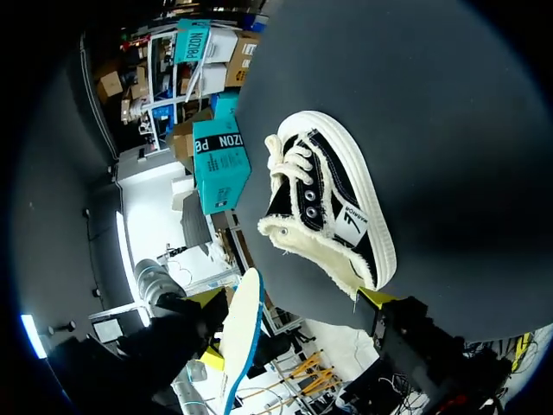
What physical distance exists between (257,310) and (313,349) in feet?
11.066

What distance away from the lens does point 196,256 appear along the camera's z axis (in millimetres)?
2761

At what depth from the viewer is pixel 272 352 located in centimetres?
221.4

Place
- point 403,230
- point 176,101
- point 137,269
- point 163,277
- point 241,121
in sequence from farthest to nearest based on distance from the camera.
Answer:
point 176,101, point 241,121, point 137,269, point 163,277, point 403,230

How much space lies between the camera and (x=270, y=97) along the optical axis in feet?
1.070

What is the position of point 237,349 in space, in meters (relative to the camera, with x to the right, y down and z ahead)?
(-0.052, 0.132, 0.145)

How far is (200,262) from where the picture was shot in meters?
2.764

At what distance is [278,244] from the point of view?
22.2 cm

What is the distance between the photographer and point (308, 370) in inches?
93.08

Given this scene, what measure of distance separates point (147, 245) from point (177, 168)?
1.583 meters

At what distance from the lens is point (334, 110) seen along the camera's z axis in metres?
0.206

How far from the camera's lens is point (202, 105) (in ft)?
7.561

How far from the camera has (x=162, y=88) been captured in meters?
1.630

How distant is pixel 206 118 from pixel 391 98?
8.288 ft

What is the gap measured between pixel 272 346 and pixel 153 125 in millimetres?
3983

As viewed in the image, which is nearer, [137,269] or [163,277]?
[163,277]

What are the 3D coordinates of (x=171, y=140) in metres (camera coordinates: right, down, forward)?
(-1.458, -0.995, 1.767)

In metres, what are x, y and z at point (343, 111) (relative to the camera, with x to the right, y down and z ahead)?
(0.070, -0.139, 0.195)

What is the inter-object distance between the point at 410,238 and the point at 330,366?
317.4cm

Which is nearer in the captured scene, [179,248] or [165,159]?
[179,248]

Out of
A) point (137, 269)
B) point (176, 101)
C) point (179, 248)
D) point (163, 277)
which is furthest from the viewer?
point (176, 101)

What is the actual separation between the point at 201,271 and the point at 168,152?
2.448 meters

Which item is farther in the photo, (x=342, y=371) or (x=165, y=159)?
(x=165, y=159)
